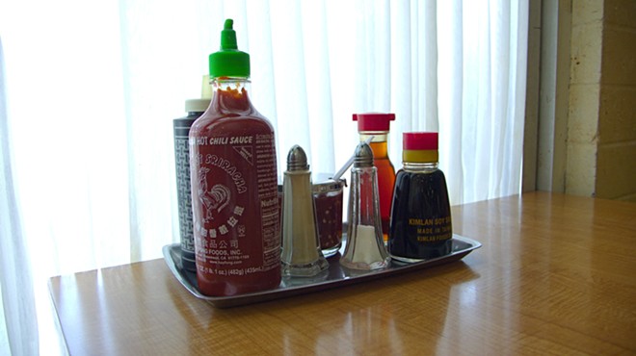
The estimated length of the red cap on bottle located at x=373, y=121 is 3.7 cm.
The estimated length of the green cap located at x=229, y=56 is 4.4 cm.
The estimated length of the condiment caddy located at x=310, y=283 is 25.3 cm.
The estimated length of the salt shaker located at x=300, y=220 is 11.1 cm.
